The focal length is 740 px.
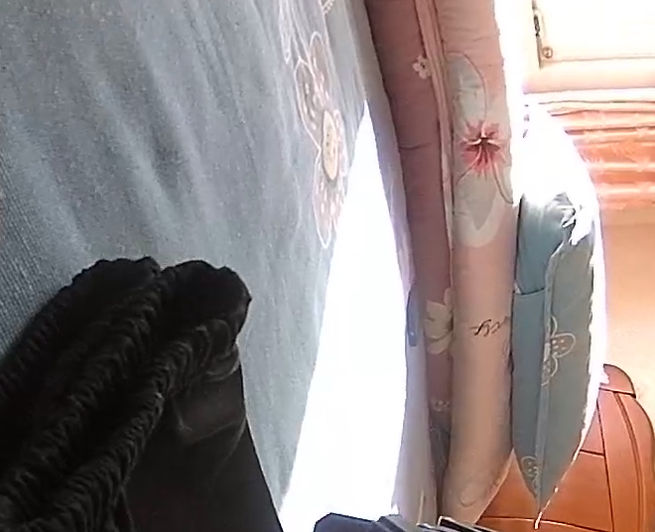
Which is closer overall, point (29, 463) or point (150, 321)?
point (29, 463)

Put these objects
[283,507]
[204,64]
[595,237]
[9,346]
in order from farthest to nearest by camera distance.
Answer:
[595,237] > [283,507] > [204,64] > [9,346]

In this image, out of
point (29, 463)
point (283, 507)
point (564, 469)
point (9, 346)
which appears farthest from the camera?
point (564, 469)

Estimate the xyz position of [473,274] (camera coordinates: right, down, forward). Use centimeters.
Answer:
(24.4, 1.1, 121.4)

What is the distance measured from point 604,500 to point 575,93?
4.659 ft

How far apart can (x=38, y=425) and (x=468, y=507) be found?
148.1 cm

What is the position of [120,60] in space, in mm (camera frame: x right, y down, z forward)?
(-69, -73, 245)

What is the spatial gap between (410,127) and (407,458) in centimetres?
47.4

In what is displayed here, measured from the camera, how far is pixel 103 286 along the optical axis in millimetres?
194

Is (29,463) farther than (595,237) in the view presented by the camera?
No

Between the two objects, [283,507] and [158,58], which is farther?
[283,507]

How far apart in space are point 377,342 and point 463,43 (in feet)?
1.629

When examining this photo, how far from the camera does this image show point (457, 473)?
1462 millimetres

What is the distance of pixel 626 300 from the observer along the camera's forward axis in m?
2.530

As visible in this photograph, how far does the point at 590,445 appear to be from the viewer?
6.343 feet

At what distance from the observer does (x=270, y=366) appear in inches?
15.56

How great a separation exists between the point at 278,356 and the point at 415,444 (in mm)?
744

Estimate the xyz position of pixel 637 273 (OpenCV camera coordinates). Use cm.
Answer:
(118.5, 0.3, 263.2)

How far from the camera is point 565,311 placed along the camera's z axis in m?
1.238

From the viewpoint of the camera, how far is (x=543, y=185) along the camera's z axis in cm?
119.4

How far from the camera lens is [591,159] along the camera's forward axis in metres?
2.582

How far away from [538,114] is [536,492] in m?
0.746

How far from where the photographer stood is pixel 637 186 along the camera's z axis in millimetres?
2607
